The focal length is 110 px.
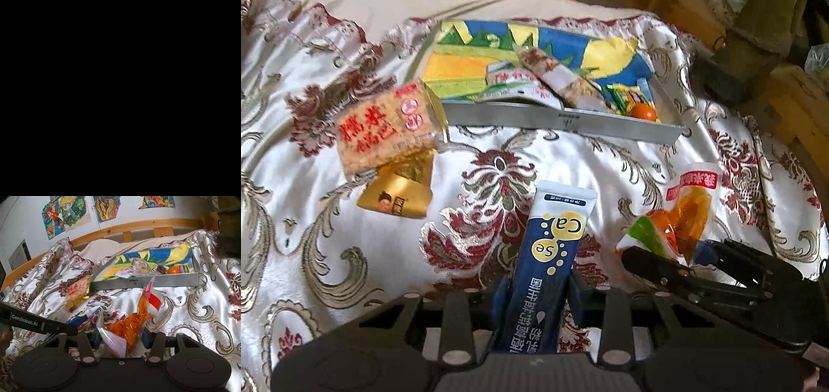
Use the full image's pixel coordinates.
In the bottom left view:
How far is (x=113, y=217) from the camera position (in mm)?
605

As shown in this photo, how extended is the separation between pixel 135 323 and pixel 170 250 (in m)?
0.410

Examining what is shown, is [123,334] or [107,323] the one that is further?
[107,323]

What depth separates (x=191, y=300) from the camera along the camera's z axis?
210mm

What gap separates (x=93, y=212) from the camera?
23.54 inches

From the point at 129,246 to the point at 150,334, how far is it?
0.560m

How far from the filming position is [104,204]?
1.801ft

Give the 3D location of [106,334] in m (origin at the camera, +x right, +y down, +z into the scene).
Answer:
(-0.016, 0.035, 0.110)

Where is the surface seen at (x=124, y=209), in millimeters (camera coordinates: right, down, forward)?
(14, -589, 552)

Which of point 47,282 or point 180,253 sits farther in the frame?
point 47,282

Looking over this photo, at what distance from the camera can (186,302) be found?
0.209 metres

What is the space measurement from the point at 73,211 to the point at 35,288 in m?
0.661

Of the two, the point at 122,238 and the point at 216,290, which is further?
the point at 122,238

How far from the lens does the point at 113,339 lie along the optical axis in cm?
10.9

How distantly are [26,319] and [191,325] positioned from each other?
0.237m

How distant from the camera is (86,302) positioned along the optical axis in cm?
30.1

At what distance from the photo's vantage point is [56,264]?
21.91 inches
